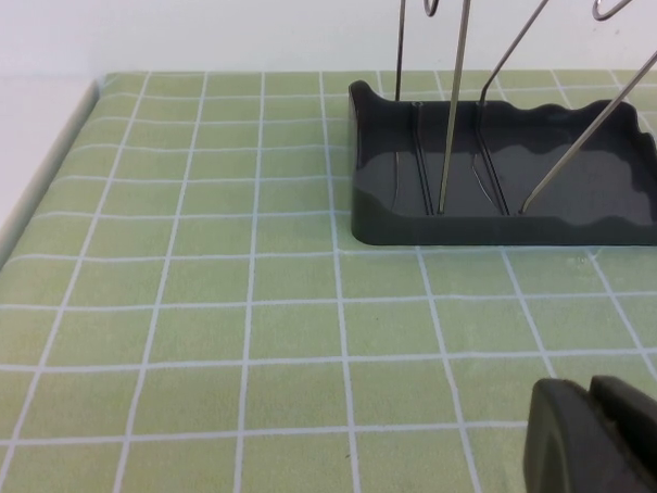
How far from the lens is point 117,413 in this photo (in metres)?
0.30

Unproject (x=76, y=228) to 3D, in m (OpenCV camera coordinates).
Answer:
(-0.153, -0.011, 0.400)

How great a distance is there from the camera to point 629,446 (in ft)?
0.29

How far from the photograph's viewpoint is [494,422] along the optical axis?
292mm

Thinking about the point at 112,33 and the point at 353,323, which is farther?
the point at 112,33

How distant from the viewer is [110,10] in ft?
1.76

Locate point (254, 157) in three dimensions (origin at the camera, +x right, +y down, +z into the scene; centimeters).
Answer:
(-5.2, -6.2, 46.2)

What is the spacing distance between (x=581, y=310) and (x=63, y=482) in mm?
262

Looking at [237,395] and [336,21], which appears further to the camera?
[336,21]

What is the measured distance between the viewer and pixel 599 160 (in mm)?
466

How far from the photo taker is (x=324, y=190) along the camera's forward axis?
43.2 centimetres

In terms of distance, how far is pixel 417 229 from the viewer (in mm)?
375

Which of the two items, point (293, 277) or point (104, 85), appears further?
point (104, 85)

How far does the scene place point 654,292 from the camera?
1.172 feet

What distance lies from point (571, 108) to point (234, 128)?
0.27 m

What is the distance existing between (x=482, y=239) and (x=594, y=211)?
0.09 meters

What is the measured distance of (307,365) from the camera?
31.7cm

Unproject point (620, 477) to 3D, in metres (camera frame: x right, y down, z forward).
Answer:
(0.035, 0.028, 0.079)

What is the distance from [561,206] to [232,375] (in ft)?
0.79

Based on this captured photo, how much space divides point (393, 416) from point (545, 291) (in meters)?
0.12

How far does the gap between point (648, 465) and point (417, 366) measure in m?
0.23
